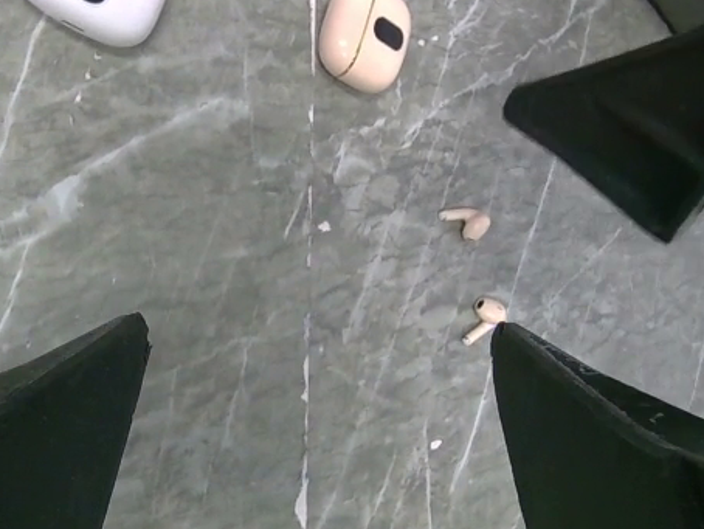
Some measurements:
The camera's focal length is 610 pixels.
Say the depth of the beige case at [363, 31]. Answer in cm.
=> Approx. 28.9 centimeters
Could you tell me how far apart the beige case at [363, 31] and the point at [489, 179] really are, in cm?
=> Approx. 12.5 centimeters
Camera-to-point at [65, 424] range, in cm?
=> Approx. 10.7 centimeters
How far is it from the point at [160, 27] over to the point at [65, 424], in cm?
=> Approx. 20.4 centimeters
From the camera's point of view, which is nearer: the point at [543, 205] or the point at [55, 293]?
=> The point at [55, 293]
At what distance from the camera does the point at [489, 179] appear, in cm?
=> Approx. 36.7 centimeters
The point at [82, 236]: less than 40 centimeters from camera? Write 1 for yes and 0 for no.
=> 1
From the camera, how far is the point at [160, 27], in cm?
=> Approx. 26.0 centimeters
